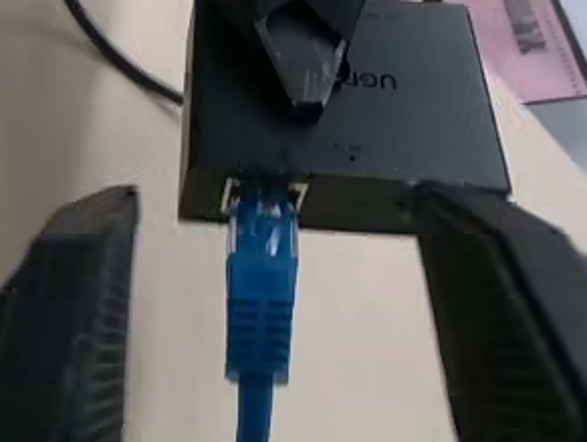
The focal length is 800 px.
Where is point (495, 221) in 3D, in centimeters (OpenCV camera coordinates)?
(2.0, 0.0, 8.3)

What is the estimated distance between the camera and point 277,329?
108mm

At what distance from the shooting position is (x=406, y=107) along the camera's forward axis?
0.420ft

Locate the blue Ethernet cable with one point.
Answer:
(261, 277)

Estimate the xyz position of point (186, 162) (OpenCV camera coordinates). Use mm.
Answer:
(-16, -9, 117)

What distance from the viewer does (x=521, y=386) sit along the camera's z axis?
72mm

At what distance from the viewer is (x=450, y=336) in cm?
8.8

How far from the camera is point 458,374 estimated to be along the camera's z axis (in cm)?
8.6

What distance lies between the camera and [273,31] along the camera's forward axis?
12.4 centimetres

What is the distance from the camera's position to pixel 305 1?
12.5cm

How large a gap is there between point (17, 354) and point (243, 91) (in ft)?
0.214

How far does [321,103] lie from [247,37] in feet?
0.055

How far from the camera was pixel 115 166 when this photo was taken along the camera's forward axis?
0.274 metres

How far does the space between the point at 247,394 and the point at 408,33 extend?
67mm
